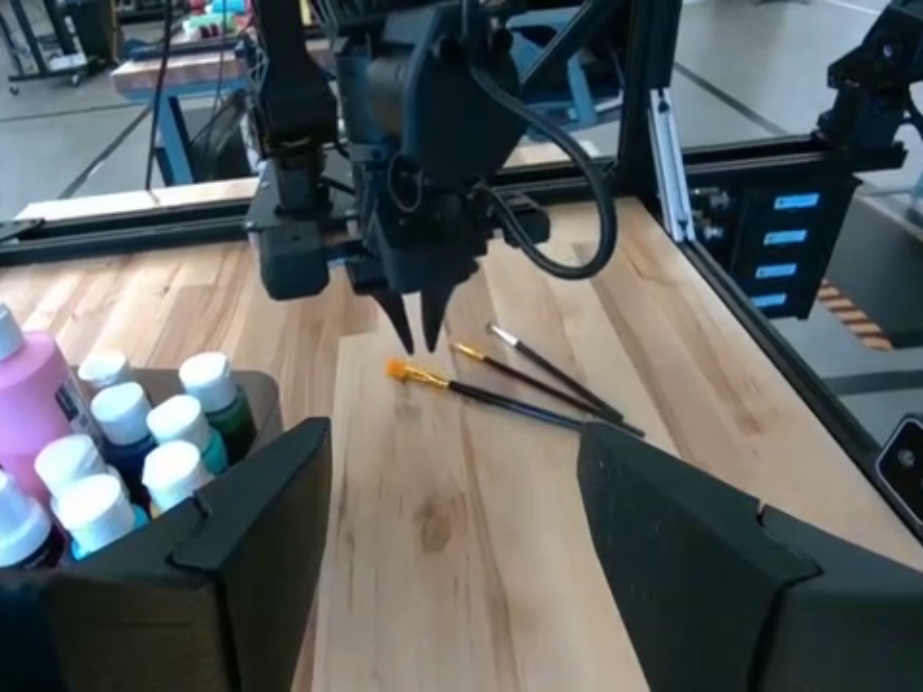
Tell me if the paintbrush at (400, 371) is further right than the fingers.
nope

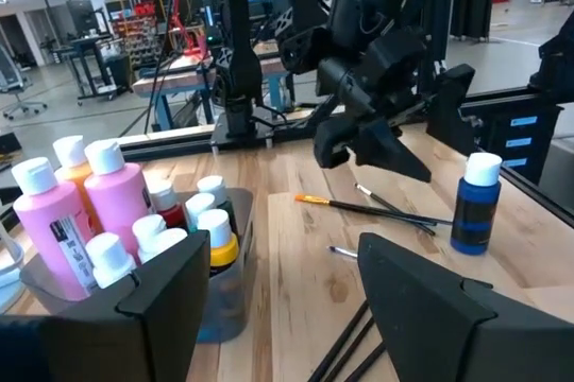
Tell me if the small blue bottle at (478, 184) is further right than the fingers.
yep

